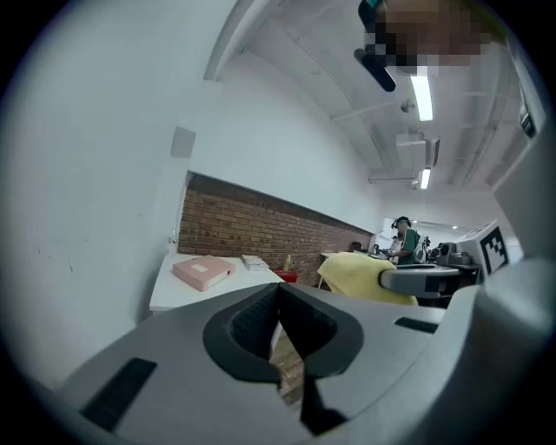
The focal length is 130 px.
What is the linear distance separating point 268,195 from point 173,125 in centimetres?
113.2

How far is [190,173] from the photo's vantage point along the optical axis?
1000 mm

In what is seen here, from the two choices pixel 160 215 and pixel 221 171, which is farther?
pixel 221 171

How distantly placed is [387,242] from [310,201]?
5075mm

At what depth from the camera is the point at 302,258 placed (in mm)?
2025

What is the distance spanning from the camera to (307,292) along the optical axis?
0.09 meters

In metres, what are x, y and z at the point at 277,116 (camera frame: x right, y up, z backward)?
(0.016, 1.188, -1.261)

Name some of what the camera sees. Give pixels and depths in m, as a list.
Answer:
- flat pink box (202,271): 0.638 m
- table (169,292): 0.452 m
- cloth (356,279): 0.154 m

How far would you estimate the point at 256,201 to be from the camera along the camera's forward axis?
4.715ft

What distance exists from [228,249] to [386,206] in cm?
548.7

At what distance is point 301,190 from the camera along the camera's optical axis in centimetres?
161.7

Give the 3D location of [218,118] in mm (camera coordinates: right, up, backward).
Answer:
(-498, 881, -913)

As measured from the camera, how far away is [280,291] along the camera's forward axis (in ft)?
0.33

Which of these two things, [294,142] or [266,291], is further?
[294,142]

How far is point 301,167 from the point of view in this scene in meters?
1.57

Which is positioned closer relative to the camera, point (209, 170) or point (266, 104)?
point (209, 170)

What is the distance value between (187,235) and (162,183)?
0.51 meters

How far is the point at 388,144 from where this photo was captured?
6.877 feet
